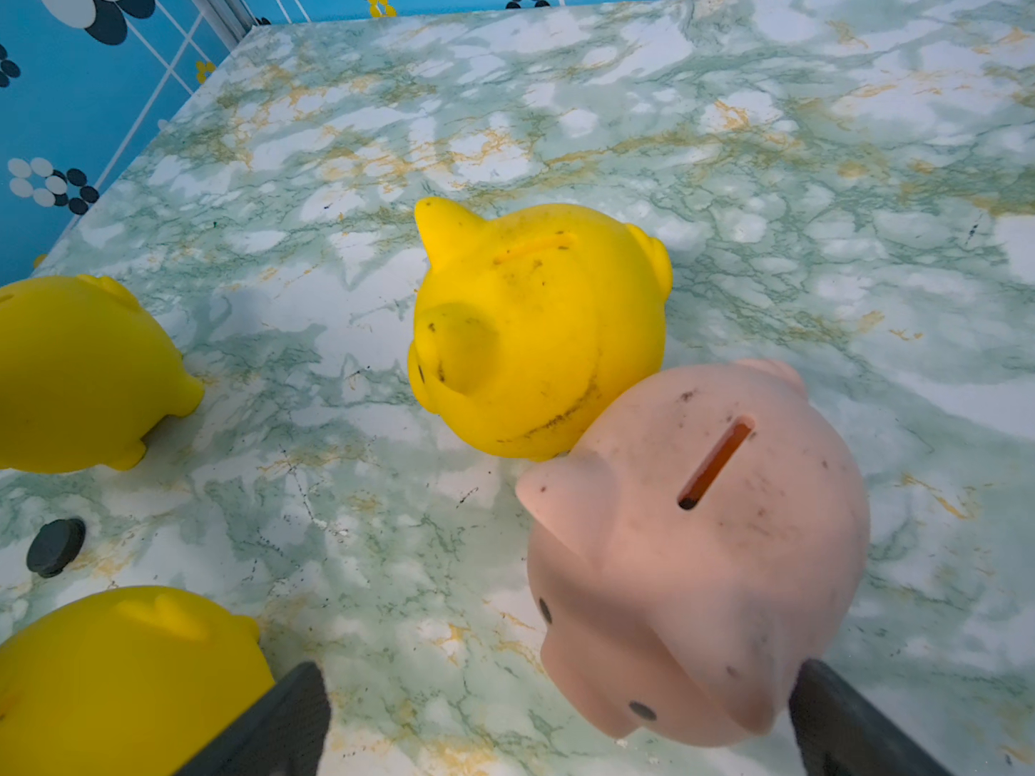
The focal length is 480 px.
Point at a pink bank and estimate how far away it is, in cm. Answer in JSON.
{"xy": [695, 545], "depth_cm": 12.1}
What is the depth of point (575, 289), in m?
0.176
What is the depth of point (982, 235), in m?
0.249
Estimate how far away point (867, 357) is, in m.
0.236
